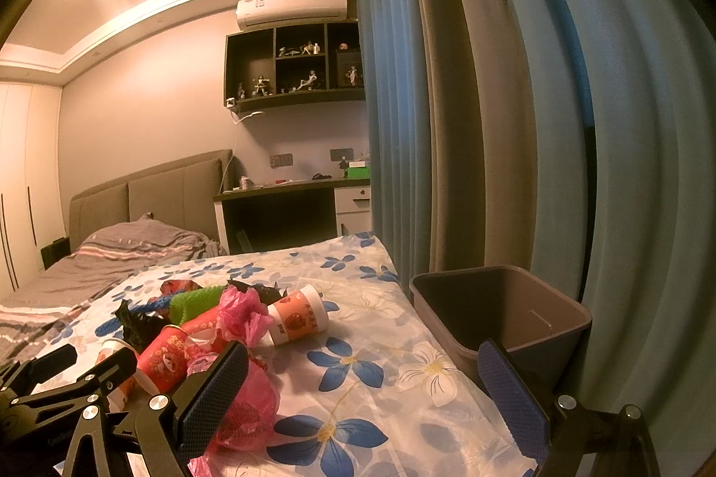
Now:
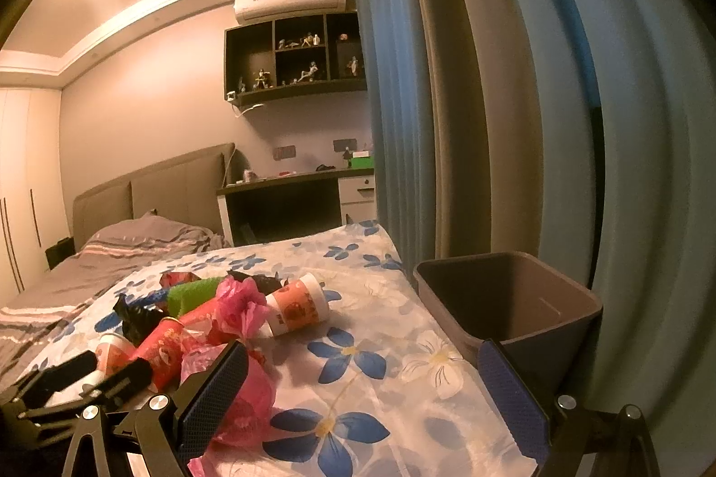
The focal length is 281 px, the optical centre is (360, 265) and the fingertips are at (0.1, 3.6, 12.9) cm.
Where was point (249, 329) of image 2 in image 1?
[253, 339]
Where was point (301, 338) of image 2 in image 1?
[300, 347]
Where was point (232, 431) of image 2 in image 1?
[238, 436]
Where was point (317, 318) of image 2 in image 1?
[316, 328]
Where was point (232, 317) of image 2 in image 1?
[235, 327]
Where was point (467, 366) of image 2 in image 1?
[460, 376]
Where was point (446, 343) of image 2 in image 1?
[440, 354]
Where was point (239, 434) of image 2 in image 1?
[244, 439]
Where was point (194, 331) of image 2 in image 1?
[199, 339]
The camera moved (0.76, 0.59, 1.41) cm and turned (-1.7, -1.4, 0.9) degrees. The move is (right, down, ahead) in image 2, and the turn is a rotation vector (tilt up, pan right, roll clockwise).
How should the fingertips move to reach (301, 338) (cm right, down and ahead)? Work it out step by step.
In image 1: (300, 347)
Lens distortion: small
Corrected for the turn = (300, 347) rotated by (1.7, 1.4, -0.9) degrees = (309, 339)
Shift in x = 309 − 301 = 8 px, too small to triangulate
Estimated depth ≈ 35.9 cm
Right of the camera ≈ -7.9 cm
Down from the camera ≈ 9.6 cm
Offset = (right, down, depth) − fingertips = (-7.9, 9.6, 35.9) − (0.1, 3.6, 12.9) = (-8.0, 6.0, 23.0) cm
Between the fingers? no
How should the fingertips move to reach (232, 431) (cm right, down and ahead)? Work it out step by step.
In image 1: (238, 436)
Lens distortion: significant, but it mostly cancels in the depth
Corrected for the turn = (238, 436) rotated by (1.7, 1.4, -0.9) degrees = (251, 425)
Shift in x = 251 − 232 = 19 px
Pixels from centre = 251 − 360 = -109 px
Depth = (focal length × move right − pixels from centre × move ahead) ÷ shift = (281 × 0.76 − (-109) × 1.41) ÷ 19 = (213.56 − (-153.69)) ÷ 19 = 367.25 ÷ 19 = 19.3 cm
Right of the camera ≈ -11.0 cm
Down from the camera ≈ 14.3 cm
Offset = (right, down, depth) − fingertips = (-11.0, 14.3, 19.3) − (0.1, 3.6, 12.9) = (-11.1, 10.7, 6.4) cm
Between the fingers? no
